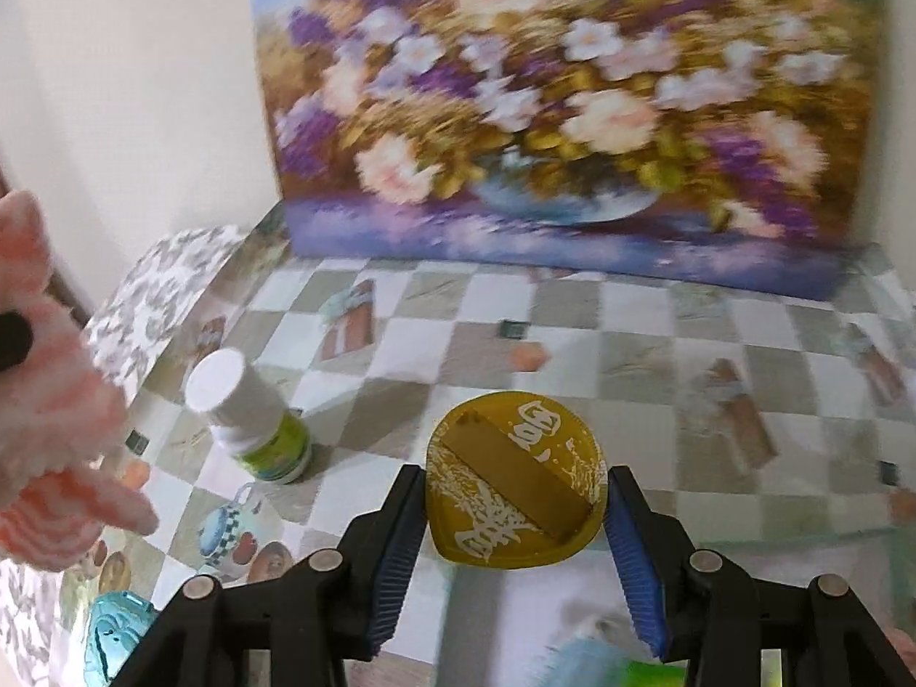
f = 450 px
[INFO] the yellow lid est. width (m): 0.048
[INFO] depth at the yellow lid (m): 0.106
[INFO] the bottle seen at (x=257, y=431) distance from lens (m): 0.248
